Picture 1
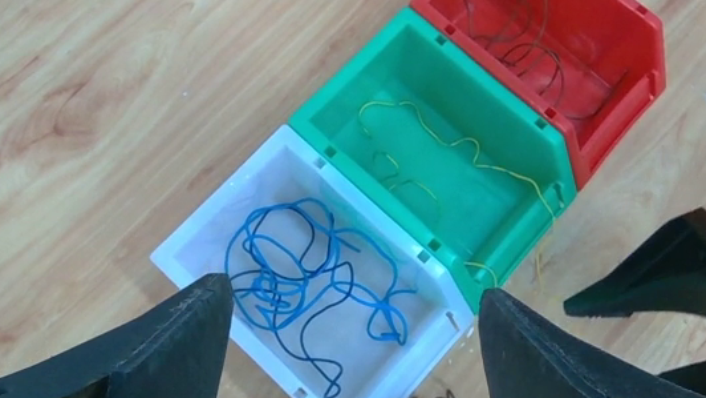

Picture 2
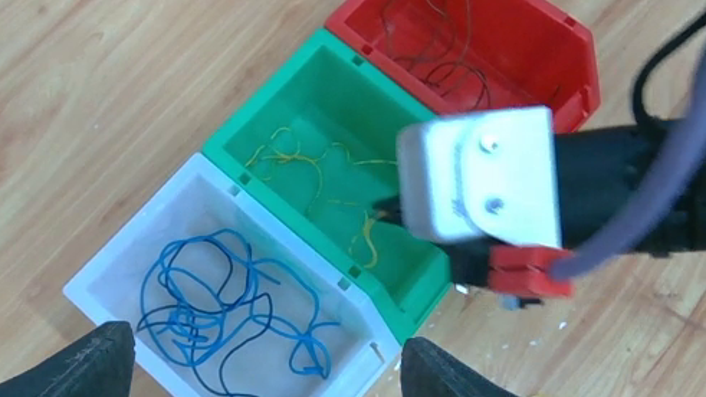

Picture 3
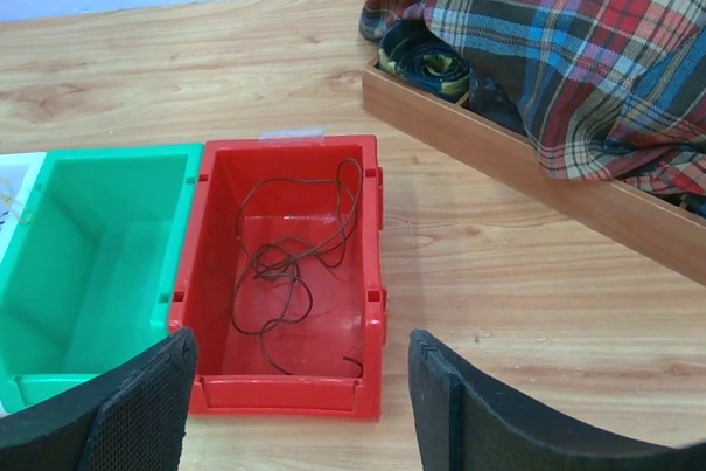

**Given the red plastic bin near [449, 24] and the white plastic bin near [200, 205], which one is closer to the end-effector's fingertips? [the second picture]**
The white plastic bin.

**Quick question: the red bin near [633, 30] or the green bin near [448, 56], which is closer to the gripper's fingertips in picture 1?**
The green bin.

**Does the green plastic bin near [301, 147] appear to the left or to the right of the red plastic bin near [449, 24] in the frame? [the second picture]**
Left.

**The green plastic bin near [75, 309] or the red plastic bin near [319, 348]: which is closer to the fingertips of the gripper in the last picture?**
The red plastic bin.

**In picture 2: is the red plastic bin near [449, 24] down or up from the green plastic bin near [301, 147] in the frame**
Up.

